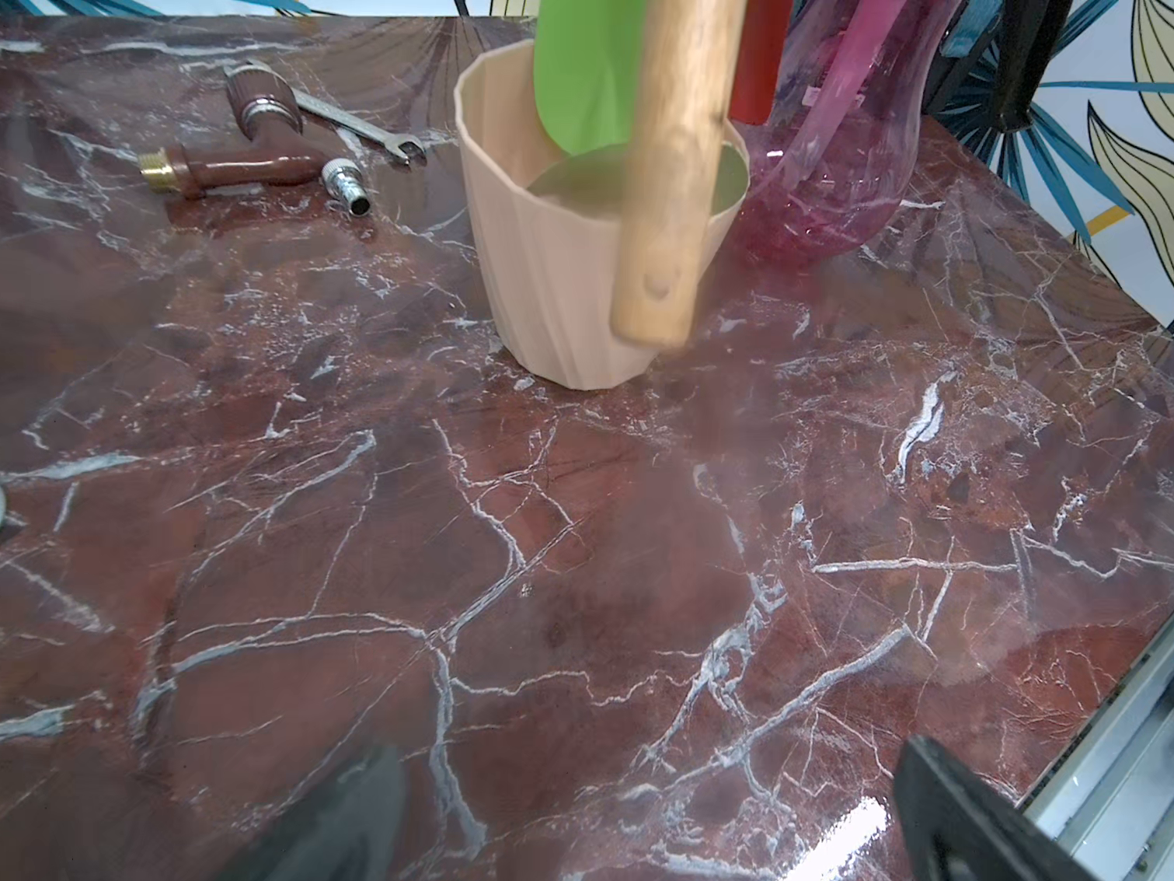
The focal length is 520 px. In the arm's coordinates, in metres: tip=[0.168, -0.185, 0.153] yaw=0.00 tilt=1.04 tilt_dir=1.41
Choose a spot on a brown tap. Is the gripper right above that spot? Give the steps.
Brown tap: at (286, 160)
Spot straight below the gripper: (553, 787)
Offset right in the image ≈ -0.198 m
Offset up in the image ≈ 0.319 m
Image right, in the arm's axes = (cos(yaw), sin(yaw)) = (cos(0.00), sin(0.00)) = (1.000, 0.000)
Image up, in the arm's axes = (-sin(yaw), cos(yaw)) = (0.000, 1.000)
Move = offset right * image right + offset up * image up = -0.198 * (1.000, 0.000) + 0.319 * (0.000, 1.000) = (-0.198, 0.319) m
Goal = tip + move = (0.168, -0.185) + (-0.198, 0.319) = (-0.030, 0.134) m
Length of the move = sqrt((-0.198)^2 + 0.319^2) = 0.375 m
Lined up (within 0.02 m)? 0.375 >= 0.02, so no
